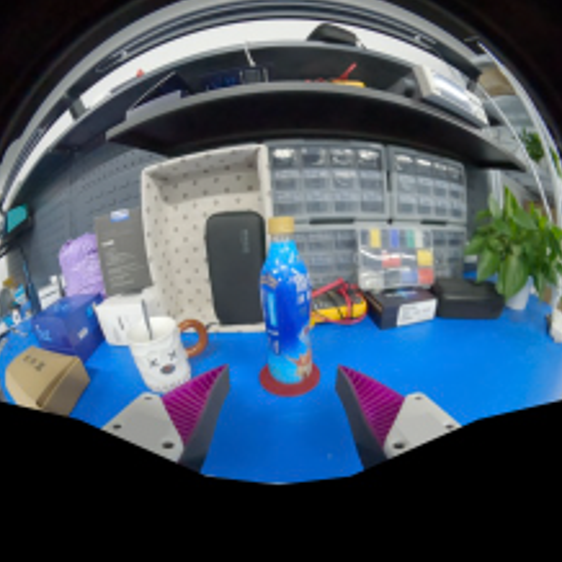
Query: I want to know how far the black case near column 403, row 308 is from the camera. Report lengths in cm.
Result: 38.5 cm
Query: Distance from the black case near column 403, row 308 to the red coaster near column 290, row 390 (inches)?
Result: 10.4 in
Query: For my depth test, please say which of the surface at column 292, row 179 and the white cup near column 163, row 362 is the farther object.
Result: the surface at column 292, row 179
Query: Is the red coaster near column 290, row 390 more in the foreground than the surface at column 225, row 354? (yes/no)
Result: yes
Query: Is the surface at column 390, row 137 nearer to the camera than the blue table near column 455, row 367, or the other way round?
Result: the blue table near column 455, row 367
